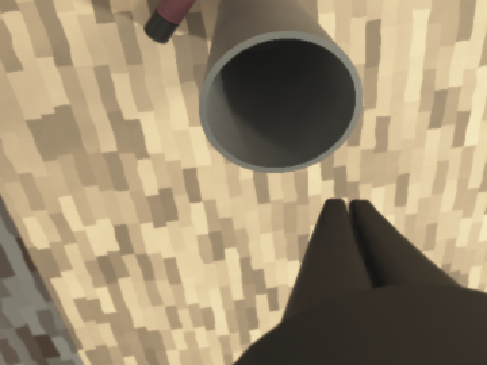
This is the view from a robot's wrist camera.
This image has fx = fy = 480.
Query: whats the distance to the cup from the gripper fingers
Use millimeters. Answer in a sentence.
Result: The separation between the fingertips and the cup measures 135 millimeters.
